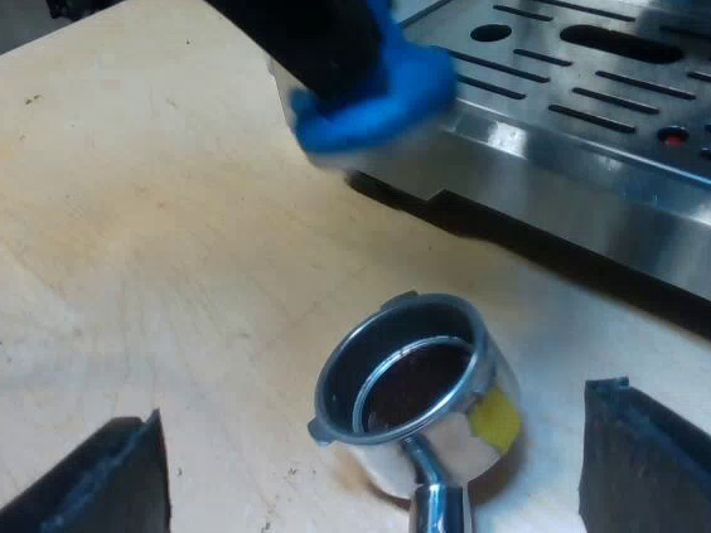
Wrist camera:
Judging by depth only, is the blue tamper @ (x=371, y=95) nearer to the viewer than the holder @ (x=412, y=379)? (Y/N)
Y.
Judging by depth only, is pixel (x=243, y=192) nearer to the viewer than pixel (x=371, y=274)? (Y/N)
N.
Judging by depth only, is pixel (x=465, y=415) nearer to the viewer than pixel (x=615, y=492)? (Y/N)
N.
Judging by depth only, is pixel (x=346, y=158) nearer to the viewer than the wooden table @ (x=107, y=221)? (Y/N)
Y.
Judging by depth only, is pixel (x=465, y=190) nearer to the viewer than pixel (x=608, y=531)? (Y/N)
N.
What is the direct line distance between the blue tamper @ (x=371, y=95) and pixel (x=465, y=190)? Tell me briefly.
4.5 inches or so.
